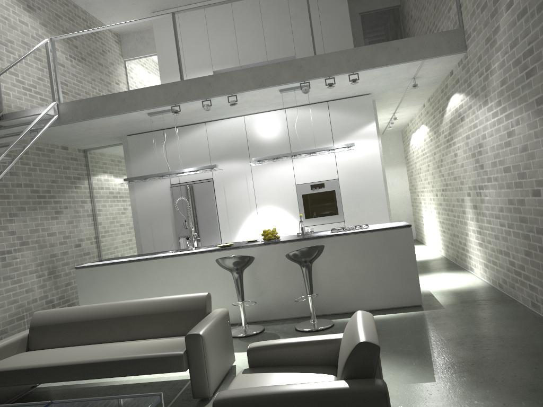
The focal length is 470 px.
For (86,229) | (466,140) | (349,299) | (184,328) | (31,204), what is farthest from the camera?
(86,229)

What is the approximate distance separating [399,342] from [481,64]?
3266mm

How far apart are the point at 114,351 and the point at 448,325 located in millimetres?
3157

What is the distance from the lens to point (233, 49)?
10.0m

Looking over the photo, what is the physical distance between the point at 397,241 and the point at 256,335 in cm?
199

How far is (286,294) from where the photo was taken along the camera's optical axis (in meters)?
5.84

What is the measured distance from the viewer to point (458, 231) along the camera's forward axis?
7.70 m

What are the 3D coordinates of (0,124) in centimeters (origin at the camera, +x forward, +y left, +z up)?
(672, 387, 113)

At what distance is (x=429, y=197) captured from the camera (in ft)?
32.8

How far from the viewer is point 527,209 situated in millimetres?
4591

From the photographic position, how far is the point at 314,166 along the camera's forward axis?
7.66m

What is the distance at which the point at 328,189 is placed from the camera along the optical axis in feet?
25.0

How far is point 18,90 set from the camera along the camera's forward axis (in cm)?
736

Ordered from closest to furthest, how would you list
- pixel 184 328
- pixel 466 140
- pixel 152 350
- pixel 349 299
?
pixel 152 350 → pixel 184 328 → pixel 349 299 → pixel 466 140

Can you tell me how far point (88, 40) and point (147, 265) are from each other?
19.5ft

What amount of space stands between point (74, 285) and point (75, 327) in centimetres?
399

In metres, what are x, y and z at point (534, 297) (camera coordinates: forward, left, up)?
(4.73, -2.65, -0.94)

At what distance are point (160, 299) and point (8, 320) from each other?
134 inches

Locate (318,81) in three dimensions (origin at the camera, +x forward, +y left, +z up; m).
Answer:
(6.31, -0.64, 1.64)

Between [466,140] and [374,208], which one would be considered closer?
[466,140]

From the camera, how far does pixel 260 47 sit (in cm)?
993

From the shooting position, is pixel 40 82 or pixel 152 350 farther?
pixel 40 82

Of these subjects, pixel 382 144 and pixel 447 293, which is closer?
pixel 447 293
